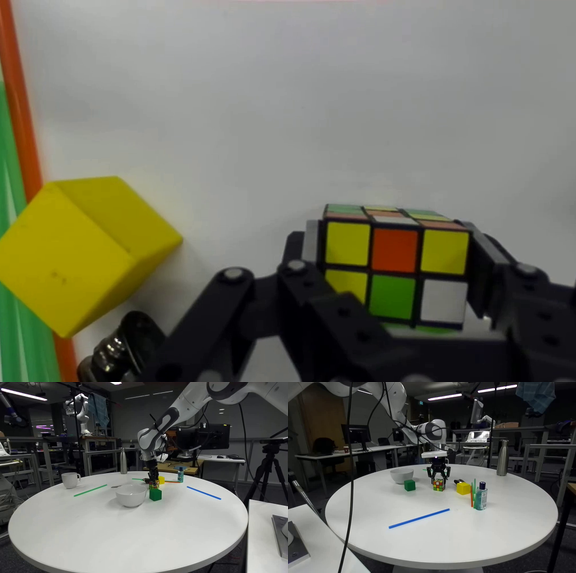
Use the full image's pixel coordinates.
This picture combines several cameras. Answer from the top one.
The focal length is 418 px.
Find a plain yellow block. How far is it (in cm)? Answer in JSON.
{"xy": [79, 248], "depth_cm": 17.1}
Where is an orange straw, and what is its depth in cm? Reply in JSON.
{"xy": [17, 102], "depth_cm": 22.2}
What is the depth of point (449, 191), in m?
0.211
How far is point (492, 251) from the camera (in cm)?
14.0
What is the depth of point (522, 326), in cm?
9.6
